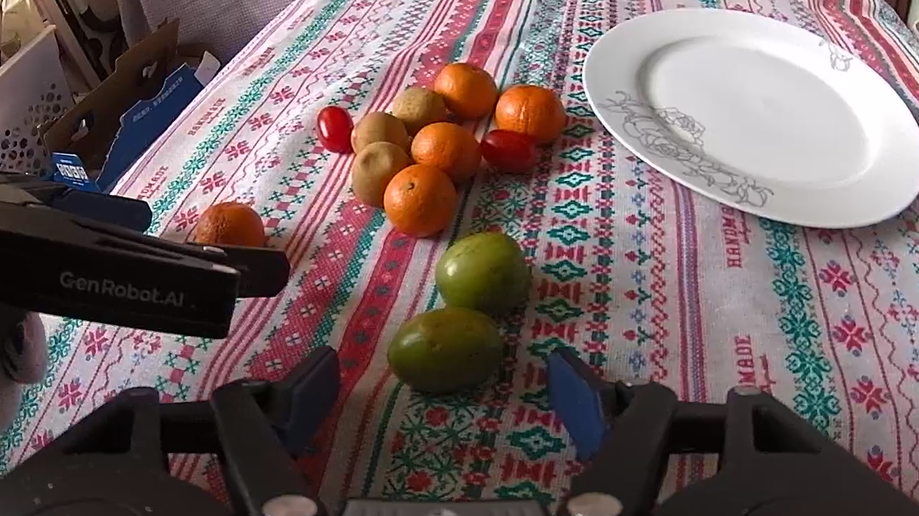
> Planning a pinch grasp on the orange fruit located at (x=419, y=199): how wide is it?
3.0 centimetres
> What gripper opening do I need for the green fruit located at (x=446, y=350)?
3.6 centimetres
> What's the depth of the green fruit located at (x=446, y=350) in this frame?
15.5 centimetres
